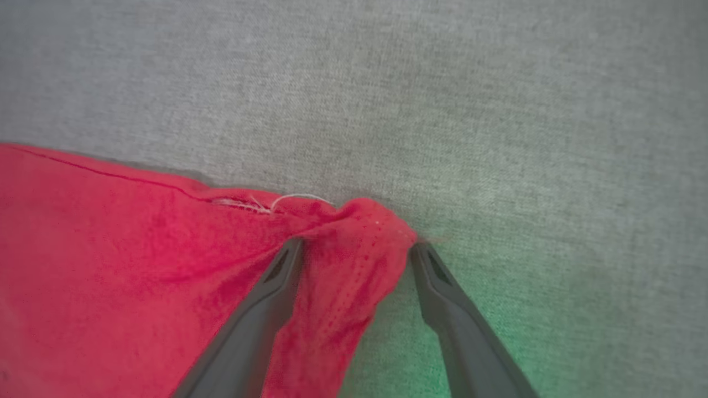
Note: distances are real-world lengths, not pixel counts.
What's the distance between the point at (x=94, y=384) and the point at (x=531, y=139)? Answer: 0.189 metres.
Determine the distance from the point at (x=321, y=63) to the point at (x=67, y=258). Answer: 0.128 metres.
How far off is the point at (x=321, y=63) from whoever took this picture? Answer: 0.111 metres.
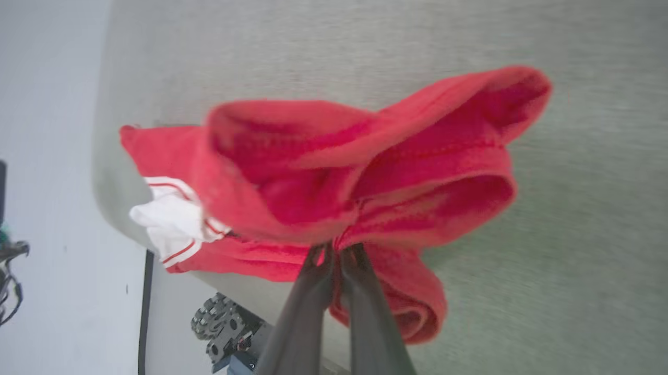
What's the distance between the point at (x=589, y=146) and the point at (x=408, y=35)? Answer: 0.122 metres.
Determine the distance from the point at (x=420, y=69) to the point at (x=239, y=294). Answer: 0.295 metres.
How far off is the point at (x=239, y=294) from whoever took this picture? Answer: 0.303 metres.
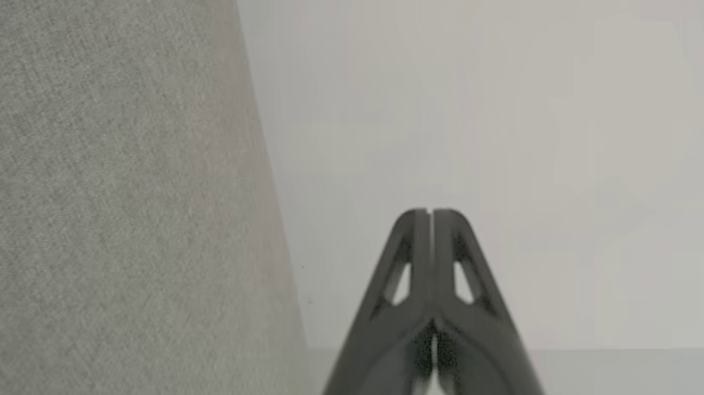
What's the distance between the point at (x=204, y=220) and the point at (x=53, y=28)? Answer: 0.140 metres.
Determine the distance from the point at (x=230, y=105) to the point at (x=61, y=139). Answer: 0.152 metres.
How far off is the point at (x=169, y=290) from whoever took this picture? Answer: 0.286 metres.
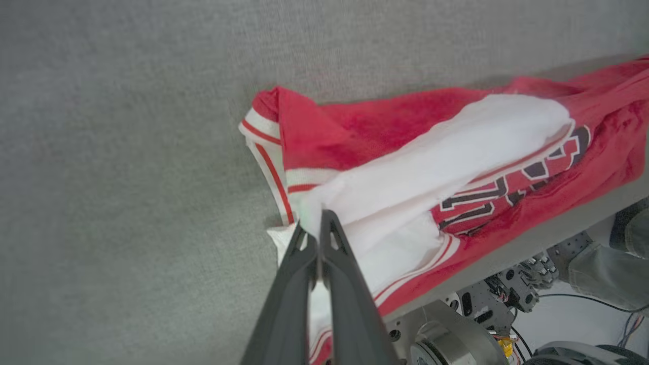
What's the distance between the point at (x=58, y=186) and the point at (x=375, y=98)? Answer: 0.213 metres.
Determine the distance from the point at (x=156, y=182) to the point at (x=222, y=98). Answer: 0.068 metres.
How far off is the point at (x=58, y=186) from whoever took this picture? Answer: 0.147 metres.
